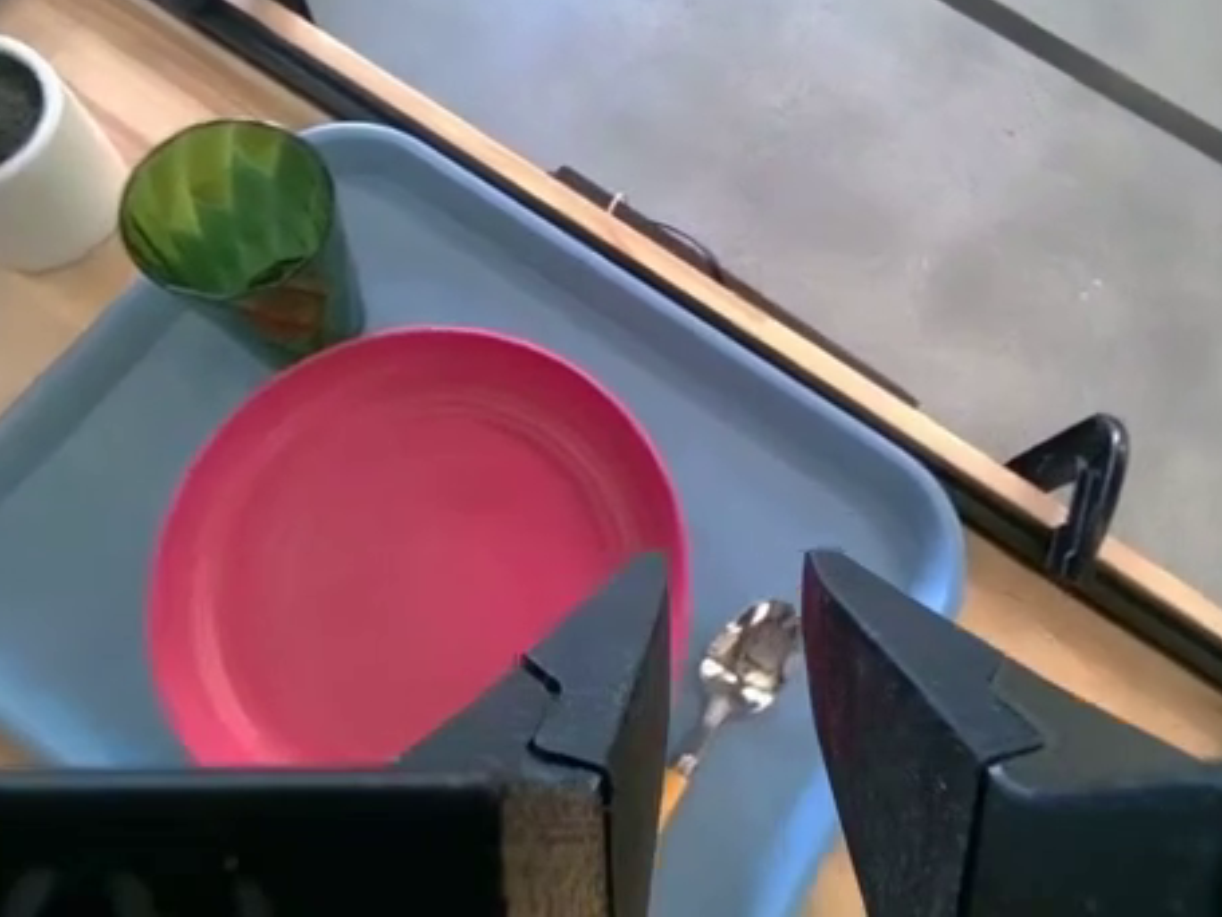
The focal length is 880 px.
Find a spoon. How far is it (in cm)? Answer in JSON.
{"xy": [743, 666], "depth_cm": 43.0}
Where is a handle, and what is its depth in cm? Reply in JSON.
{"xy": [1078, 459], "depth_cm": 48.1}
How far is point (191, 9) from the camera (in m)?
0.519
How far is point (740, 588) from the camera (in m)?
0.459
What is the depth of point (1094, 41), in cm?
169.5
